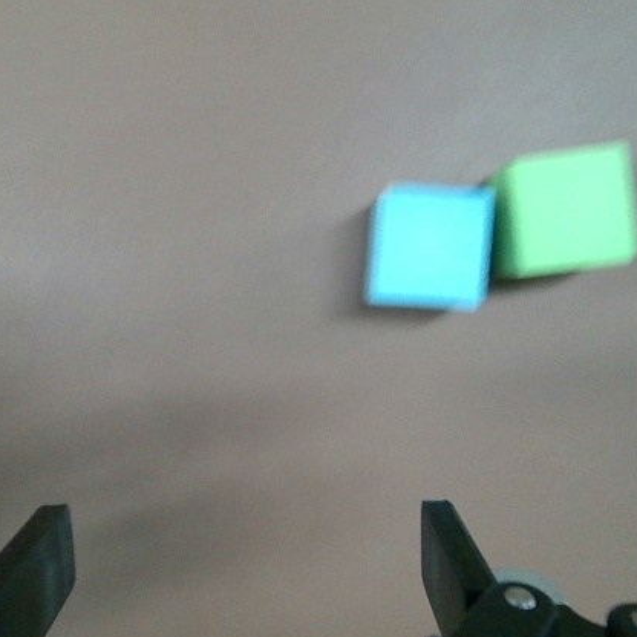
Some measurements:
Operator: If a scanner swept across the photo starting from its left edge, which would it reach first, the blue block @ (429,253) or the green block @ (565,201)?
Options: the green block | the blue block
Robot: the blue block
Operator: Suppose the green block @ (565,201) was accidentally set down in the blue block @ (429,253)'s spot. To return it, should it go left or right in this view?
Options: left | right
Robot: right
